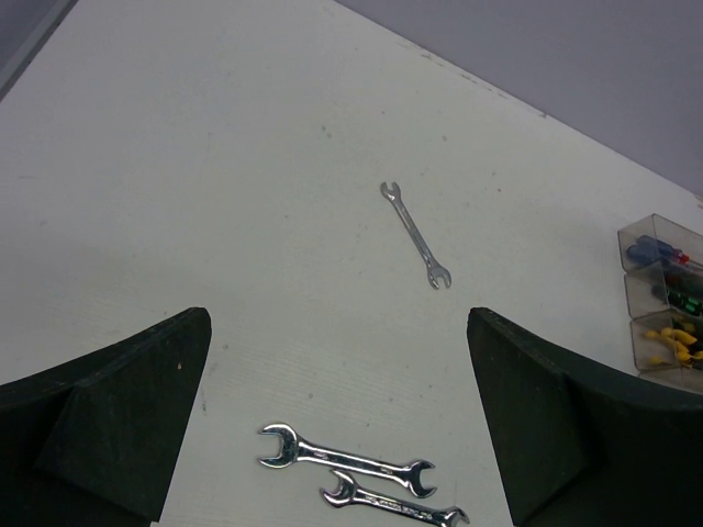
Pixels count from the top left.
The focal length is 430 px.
Tell me how far into the scene the point at [20, 36] sits, measured from the camera.
A) 41.7 cm
B) 71.4 cm
-> A
Tell me how far into the scene the point at [293, 122] sits, measured from the camera.
A) 28.8 cm
B) 50.9 cm
-> B
Tell me how far into the scene the point at [543, 366] sits, measured from the camera.
A) 1.9 cm
B) 9.1 cm
C) 3.2 cm
D) 5.4 cm
-> B
Tell me how far into the scene the point at [218, 312] sits, measured from the camera.
A) 76.9 cm
B) 40.0 cm
-> B
Tell me how far into the scene the point at [212, 244] sits, measured from the camera.
A) 24.7 cm
B) 14.6 cm
C) 71.4 cm
D) 42.0 cm
-> D
Tell me how far into the scene the point at [205, 511] sits, measured from the camera.
A) 66.5 cm
B) 34.4 cm
-> B
Depth of the point at [79, 141] from the viewer?
A) 25.1 cm
B) 64.9 cm
C) 40.4 cm
D) 15.7 cm
-> C
